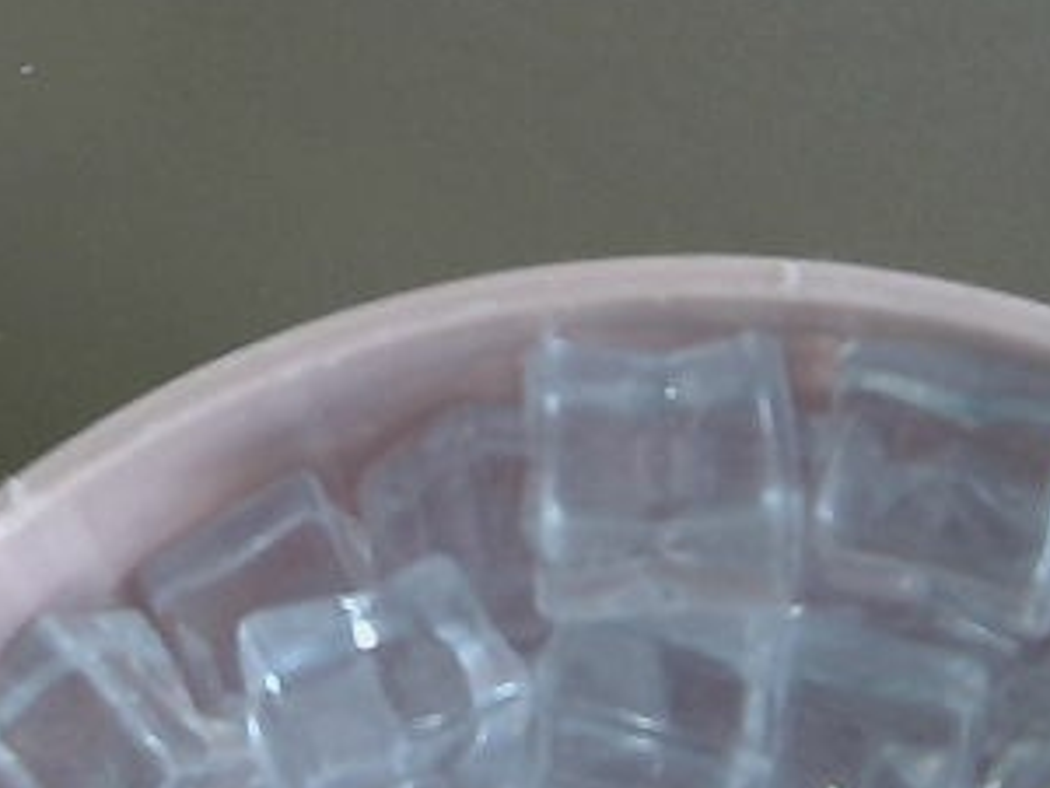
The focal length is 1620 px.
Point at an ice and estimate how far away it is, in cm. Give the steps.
Position in the image: (673, 502)
Edges: (534, 479), (799, 465)
Size in the image = sqrt((799 - 534)^2 + (479 - 465)^2) = 265 px
Physical size ≈ 2.5 cm
Depth = focal length * physical size / size in the image = 1620 * 2.5 / 265 = 15.3 cm
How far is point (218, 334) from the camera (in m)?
0.238
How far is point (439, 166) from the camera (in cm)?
24.0
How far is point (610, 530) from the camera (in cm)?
15.6
